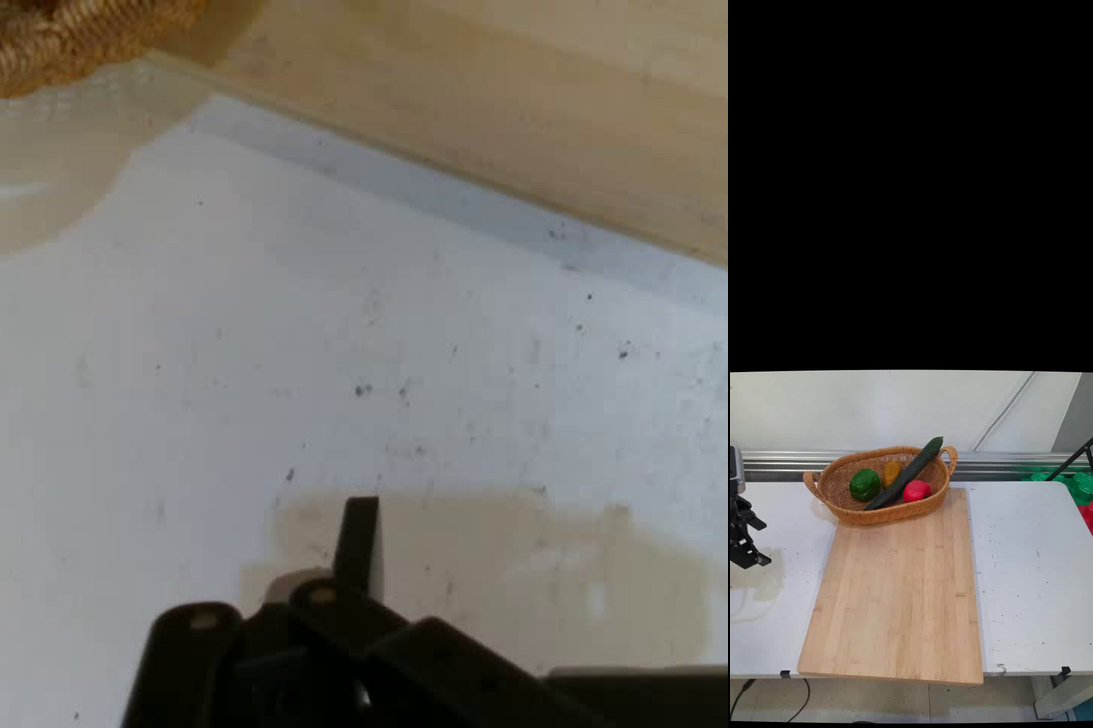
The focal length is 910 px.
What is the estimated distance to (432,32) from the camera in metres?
0.300

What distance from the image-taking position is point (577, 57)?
288 mm

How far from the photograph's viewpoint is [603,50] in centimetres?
28.6

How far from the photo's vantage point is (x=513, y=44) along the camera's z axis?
0.293 meters

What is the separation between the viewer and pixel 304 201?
31.5cm
